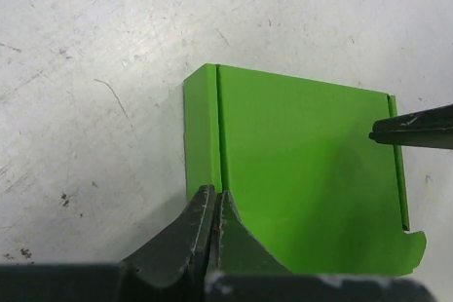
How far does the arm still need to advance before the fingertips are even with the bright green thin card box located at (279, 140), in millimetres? 31
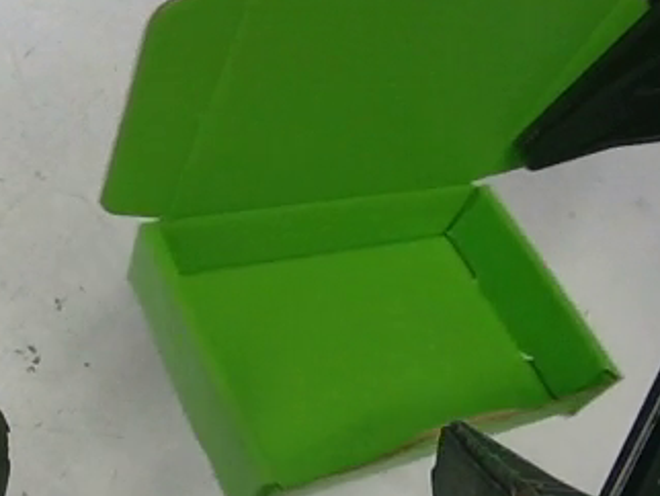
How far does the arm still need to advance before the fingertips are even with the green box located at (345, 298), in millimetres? 90
